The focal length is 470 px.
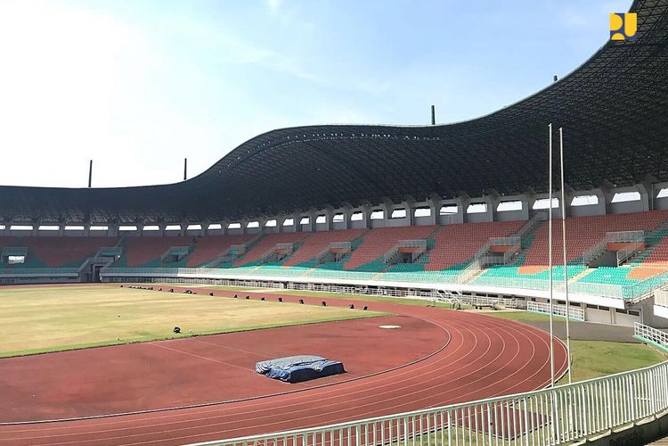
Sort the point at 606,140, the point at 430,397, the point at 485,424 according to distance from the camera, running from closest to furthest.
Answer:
the point at 485,424, the point at 430,397, the point at 606,140

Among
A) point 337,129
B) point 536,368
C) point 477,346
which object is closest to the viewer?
point 536,368

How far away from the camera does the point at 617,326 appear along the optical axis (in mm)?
30766

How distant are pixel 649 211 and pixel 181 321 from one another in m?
45.7

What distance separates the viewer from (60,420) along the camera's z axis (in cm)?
1332

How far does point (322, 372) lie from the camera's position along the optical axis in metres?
18.0

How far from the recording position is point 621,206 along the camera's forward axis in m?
52.1

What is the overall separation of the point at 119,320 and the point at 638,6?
1472 inches

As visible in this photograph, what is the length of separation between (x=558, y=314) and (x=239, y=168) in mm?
50593

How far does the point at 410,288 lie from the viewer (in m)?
54.5

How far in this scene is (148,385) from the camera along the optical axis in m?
17.0

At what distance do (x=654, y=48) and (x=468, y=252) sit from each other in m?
31.5

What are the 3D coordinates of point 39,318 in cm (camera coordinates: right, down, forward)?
(-2207, 718, 3531)

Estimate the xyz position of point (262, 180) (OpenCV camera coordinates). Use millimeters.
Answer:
(-11637, -6866, 76438)

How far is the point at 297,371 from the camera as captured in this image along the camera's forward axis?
17344mm

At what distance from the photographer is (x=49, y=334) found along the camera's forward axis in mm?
27766

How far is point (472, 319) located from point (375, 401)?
21253 millimetres

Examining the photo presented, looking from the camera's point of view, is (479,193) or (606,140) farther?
(479,193)

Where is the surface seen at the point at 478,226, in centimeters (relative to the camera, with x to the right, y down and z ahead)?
(1901, 41, 6184)

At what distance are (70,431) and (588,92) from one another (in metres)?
37.9

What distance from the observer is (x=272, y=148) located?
62562mm

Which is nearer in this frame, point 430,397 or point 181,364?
point 430,397

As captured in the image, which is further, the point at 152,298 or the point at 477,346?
the point at 152,298
